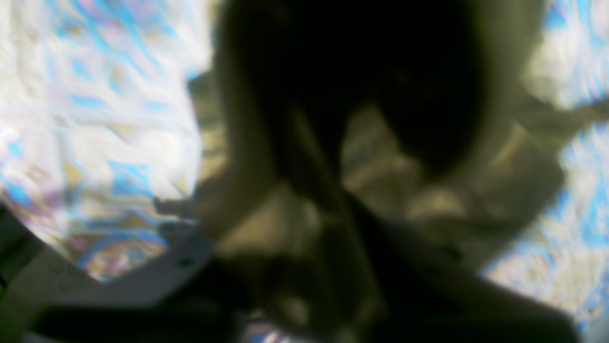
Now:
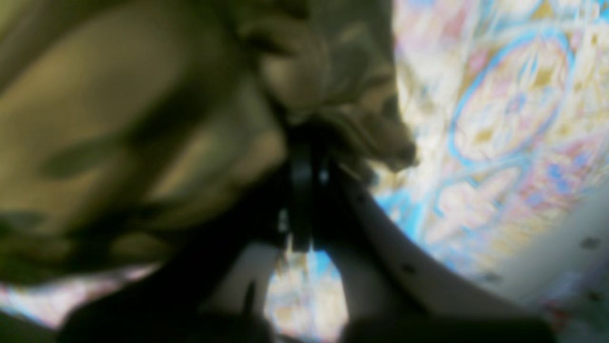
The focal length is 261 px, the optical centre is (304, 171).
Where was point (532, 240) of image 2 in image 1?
out of view
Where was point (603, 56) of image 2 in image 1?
[570, 266]
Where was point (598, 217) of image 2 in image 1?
out of view
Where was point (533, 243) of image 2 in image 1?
out of view
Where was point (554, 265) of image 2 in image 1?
out of view
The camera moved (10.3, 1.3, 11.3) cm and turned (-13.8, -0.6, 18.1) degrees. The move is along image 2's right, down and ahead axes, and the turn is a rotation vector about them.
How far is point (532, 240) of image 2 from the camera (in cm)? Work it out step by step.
Same point in image 1: out of view, so can't triangulate
Estimated depth ≈ 27.4 cm
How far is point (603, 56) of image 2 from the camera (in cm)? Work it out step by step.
Same point in image 1: (570, 266)
Lens distortion: too large to triangulate
Estimated depth ≈ 15.3 cm
